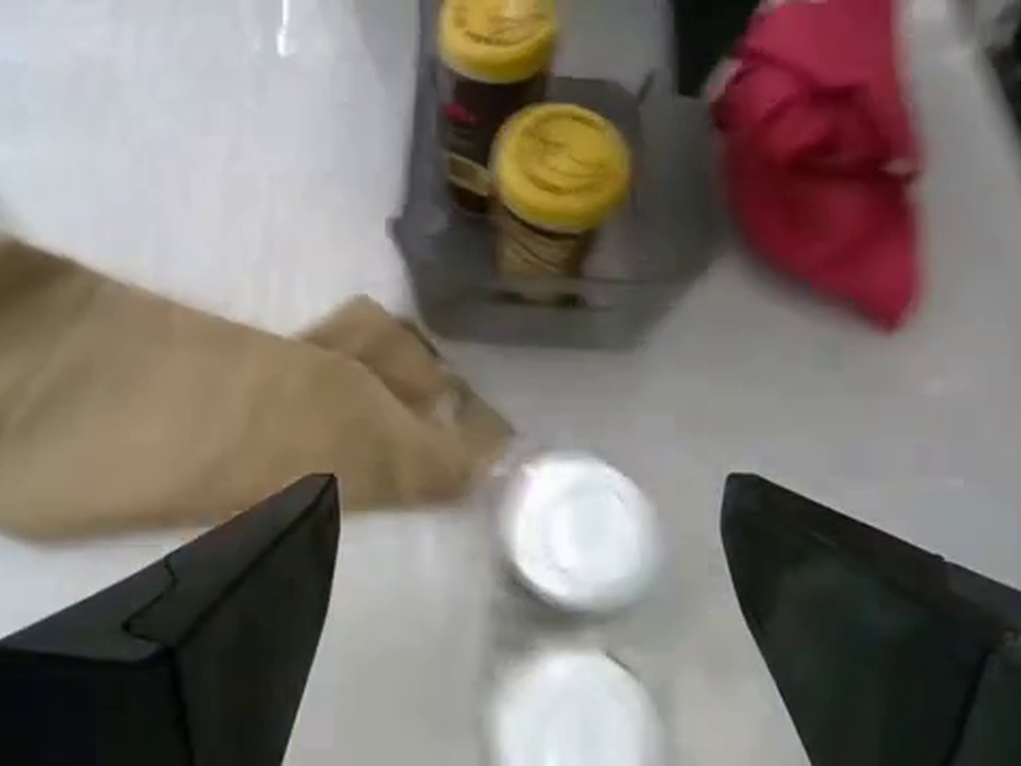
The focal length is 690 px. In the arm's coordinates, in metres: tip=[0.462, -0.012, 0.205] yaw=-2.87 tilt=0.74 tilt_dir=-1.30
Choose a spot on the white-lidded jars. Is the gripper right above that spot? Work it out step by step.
White-lidded jars: pixel (577, 528)
Spot straight below the gripper: (498, 616)
Offset right in the image ≈ 0.021 m
Offset up in the image ≈ 0.017 m
Image right, in the arm's axes = (cos(yaw), sin(yaw)) = (cos(-2.87), sin(-2.87)) = (-0.963, -0.268)
Image up, in the arm's axes = (-sin(yaw), cos(yaw)) = (0.268, -0.963)
Move = offset right · image right + offset up · image up = 0.021 · (-0.963, -0.268) + 0.017 · (0.268, -0.963) = (-0.016, -0.022) m
New position = tip + move = (0.462, -0.012) + (-0.016, -0.022) = (0.446, -0.034) m
Distance to move = √((-0.016)² + (-0.022)²) = 0.027 m
Lined up (within 0.02 m)? 0.027 ≥ 0.02, so no
